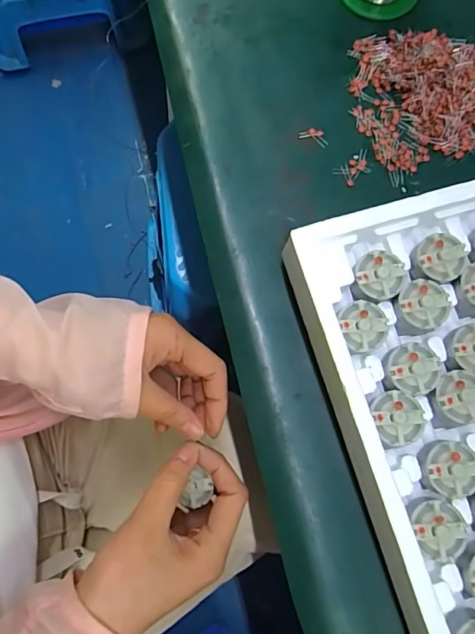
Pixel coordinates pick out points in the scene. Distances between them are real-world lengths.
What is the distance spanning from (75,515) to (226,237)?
0.285m

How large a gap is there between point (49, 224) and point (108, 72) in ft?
1.378

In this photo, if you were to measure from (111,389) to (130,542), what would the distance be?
0.299 ft

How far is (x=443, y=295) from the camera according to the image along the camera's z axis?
0.946ft

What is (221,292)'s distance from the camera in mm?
332

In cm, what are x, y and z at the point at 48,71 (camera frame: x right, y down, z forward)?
(-47.9, -62.2, 118.7)

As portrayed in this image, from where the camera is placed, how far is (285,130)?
0.360 meters

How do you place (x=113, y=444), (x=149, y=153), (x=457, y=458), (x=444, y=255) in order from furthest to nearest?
(x=149, y=153) → (x=113, y=444) → (x=444, y=255) → (x=457, y=458)

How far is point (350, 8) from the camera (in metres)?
0.390

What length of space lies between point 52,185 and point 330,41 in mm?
948

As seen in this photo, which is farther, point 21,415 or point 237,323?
point 21,415

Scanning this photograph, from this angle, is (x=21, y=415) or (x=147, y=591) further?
(x=21, y=415)

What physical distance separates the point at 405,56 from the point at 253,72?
119 mm

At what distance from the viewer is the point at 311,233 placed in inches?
11.28

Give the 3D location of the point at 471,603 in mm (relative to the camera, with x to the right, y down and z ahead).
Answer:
(133, 163, 266)

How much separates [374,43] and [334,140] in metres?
0.093

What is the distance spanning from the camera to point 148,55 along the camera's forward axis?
1173 mm

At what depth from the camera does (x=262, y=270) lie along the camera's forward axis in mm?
334

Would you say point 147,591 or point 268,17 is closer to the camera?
point 147,591

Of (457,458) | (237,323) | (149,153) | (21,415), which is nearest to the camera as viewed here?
(457,458)

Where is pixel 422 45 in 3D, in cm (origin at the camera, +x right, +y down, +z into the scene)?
(14.4, -21.2, 36.5)

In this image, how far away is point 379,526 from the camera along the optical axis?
27.5 cm

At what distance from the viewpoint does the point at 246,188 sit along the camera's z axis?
344mm
